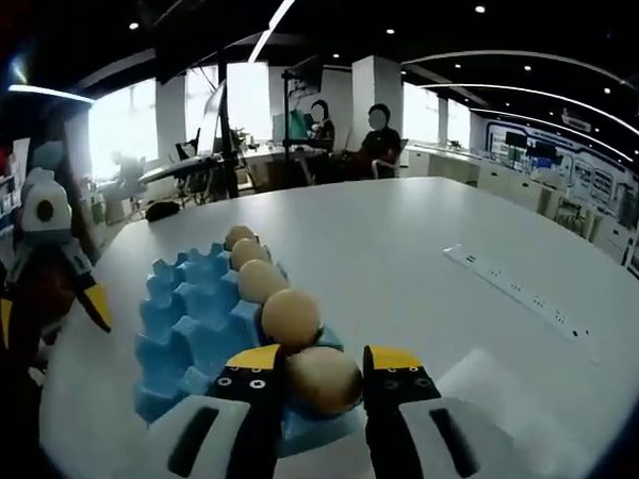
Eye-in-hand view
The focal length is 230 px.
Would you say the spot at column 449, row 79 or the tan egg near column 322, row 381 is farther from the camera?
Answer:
The spot at column 449, row 79.
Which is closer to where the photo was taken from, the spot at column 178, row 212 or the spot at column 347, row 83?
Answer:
The spot at column 178, row 212.
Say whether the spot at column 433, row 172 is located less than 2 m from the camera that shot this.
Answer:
No.
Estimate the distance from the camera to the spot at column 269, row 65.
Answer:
3.59 m.
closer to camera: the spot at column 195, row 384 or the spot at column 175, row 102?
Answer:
The spot at column 195, row 384.
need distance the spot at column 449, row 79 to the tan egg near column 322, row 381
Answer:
6.35 m.
